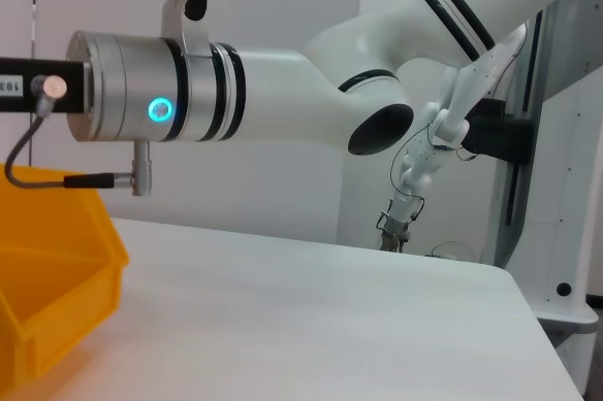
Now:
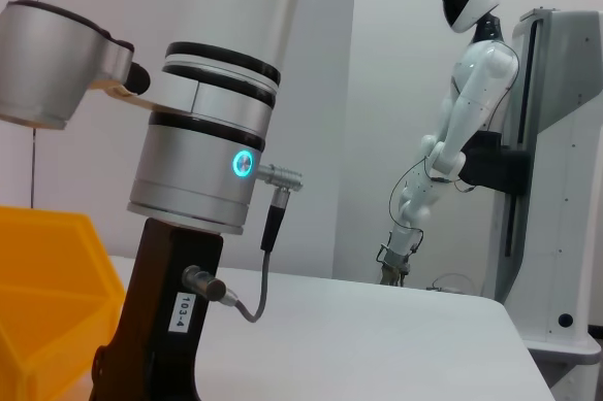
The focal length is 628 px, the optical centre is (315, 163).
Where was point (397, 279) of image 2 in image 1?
[396, 246]
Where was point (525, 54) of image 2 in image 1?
[532, 20]
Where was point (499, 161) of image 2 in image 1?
[502, 129]
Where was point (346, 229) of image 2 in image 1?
[346, 196]
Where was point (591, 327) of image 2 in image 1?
[589, 297]
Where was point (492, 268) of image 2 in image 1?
[491, 237]
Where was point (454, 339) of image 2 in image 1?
[462, 307]
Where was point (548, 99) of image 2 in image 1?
[555, 67]
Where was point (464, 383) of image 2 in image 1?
[473, 352]
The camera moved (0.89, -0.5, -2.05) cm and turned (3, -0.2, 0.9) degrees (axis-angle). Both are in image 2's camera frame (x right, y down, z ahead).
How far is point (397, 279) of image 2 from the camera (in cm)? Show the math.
In image 1: (396, 246)
Lens distortion: small
With the camera's turn undone = (396, 246) rotated by (-3, 0.2, -0.9) degrees = (400, 278)
Disparity in x = 400 - 397 = 3 px, too small to triangulate
Depth by eye ≈ 203.9 cm
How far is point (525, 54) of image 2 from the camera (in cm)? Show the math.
In image 1: (532, 20)
Lens distortion: small
With the camera's turn undone = (532, 20) rotated by (-3, 0.2, -0.9) degrees = (530, 51)
Disparity in x = 530 - 525 = 5 px, too small to triangulate
Depth by eye ≈ 189.2 cm
